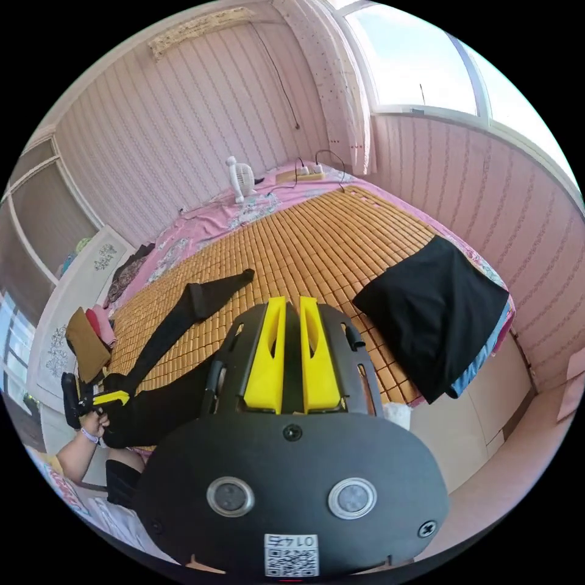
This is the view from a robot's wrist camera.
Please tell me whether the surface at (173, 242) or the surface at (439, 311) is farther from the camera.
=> The surface at (173, 242) is more distant.
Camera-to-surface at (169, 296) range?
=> Close to 65.1 cm.
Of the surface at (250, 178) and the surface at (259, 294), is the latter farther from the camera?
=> no
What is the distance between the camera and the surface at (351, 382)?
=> About 6.3 cm.
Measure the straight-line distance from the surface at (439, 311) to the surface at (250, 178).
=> I'd say 122.4 cm.
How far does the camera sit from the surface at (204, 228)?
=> It's roughly 97.4 cm from the lens.
